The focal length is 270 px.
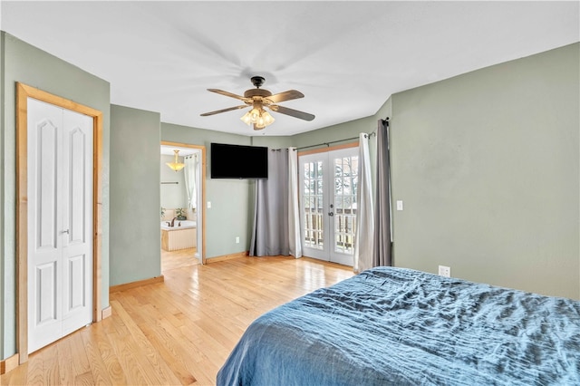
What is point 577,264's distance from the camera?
2.20m

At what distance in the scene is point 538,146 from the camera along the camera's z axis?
237 centimetres

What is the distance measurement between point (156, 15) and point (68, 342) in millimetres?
2763

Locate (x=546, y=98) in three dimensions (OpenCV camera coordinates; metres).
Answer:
(2.21, -0.82, 2.33)

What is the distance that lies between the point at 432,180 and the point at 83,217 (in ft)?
12.0

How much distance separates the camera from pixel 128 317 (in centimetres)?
283

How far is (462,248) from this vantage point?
277 centimetres

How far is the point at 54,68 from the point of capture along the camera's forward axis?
2342mm

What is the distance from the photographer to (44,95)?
224cm

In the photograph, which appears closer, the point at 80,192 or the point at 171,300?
the point at 80,192

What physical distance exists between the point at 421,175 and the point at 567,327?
2.02m

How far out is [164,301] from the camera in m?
3.26

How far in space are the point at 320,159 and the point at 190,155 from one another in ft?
13.1

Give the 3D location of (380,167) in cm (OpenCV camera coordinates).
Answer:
(123, -35, 368)

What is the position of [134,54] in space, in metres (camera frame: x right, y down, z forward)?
(-1.33, -1.18, 2.30)

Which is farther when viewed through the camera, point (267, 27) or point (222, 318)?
point (222, 318)

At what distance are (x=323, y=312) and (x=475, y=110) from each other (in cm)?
255

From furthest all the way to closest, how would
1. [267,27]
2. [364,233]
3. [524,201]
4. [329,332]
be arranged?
[364,233] → [524,201] → [267,27] → [329,332]

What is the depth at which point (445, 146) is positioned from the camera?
2.89 meters

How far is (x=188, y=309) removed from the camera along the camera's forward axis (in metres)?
3.03

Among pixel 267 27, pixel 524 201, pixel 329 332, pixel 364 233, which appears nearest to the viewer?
pixel 329 332

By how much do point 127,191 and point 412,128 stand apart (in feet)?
12.3

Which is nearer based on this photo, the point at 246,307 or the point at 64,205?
the point at 64,205
